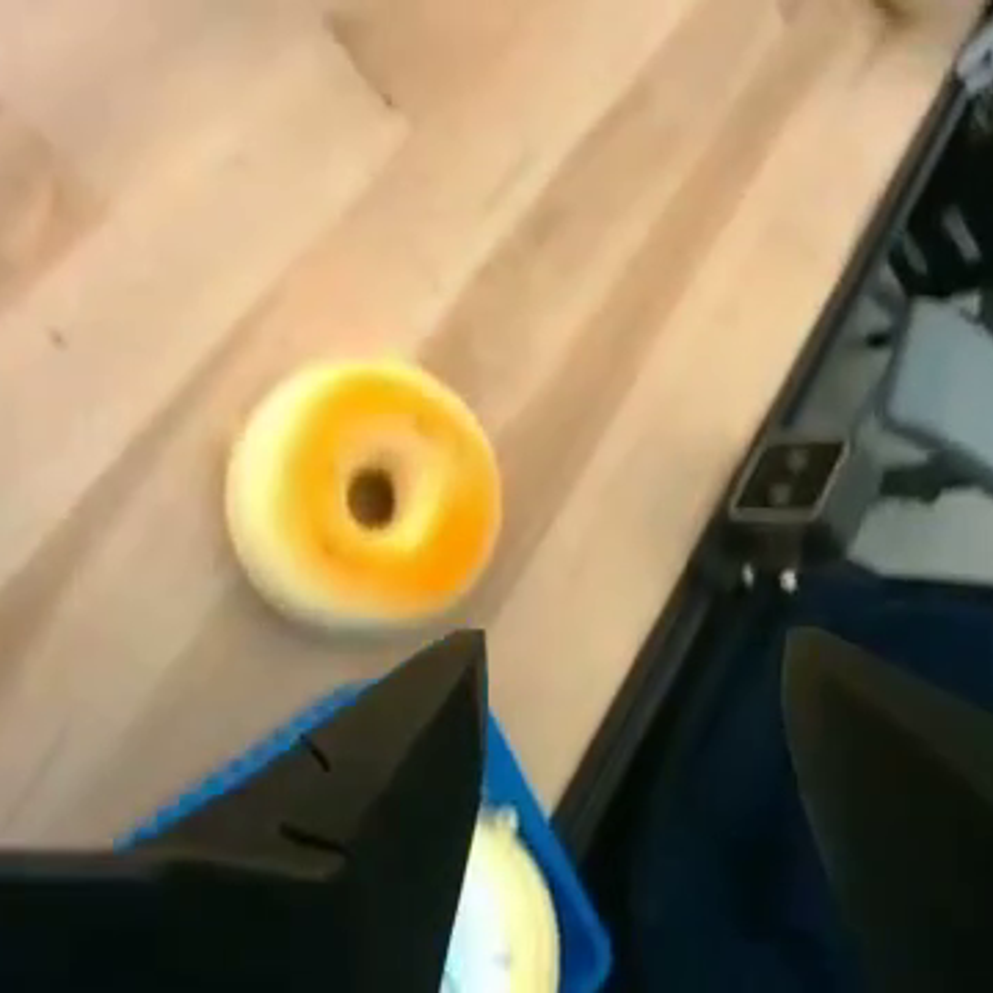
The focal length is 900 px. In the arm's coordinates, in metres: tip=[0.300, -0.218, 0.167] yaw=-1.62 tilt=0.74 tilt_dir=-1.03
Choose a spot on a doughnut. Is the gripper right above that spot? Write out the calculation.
Doughnut: at (362, 484)
Where the gripper would land: (217, 590)
Gap right in the picture ≈ 0.035 m
Gap up in the picture ≈ 0.031 m
Picture right, in the arm's axes = (cos(yaw), sin(yaw)) = (cos(-1.62), sin(-1.62)) = (-0.049, -0.999)
Picture up, in the arm's axes = (-sin(yaw), cos(yaw)) = (0.999, -0.049)
Move = gap right × picture right + gap up × picture up = 0.035 × (-0.049, -0.999) + 0.031 × (0.999, -0.049) = (0.029, -0.036) m
New position = tip + move = (0.300, -0.218) + (0.029, -0.036) = (0.329, -0.254) m
Length of the move = √(0.029² + (-0.036)²) = 0.046 m
Lined up (within 0.02 m)? 0.046 ≥ 0.02, so no
